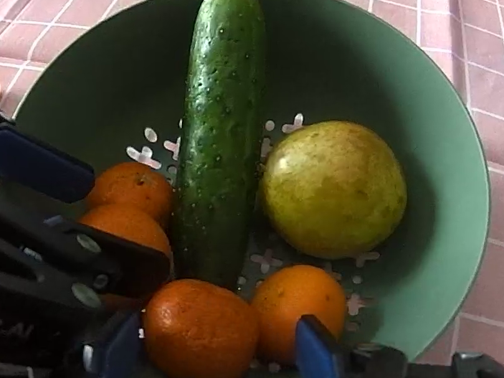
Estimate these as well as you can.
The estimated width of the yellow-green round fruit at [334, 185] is 6.1 cm.
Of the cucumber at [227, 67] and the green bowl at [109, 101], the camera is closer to the cucumber.
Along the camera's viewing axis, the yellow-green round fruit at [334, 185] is 18.3 cm out.
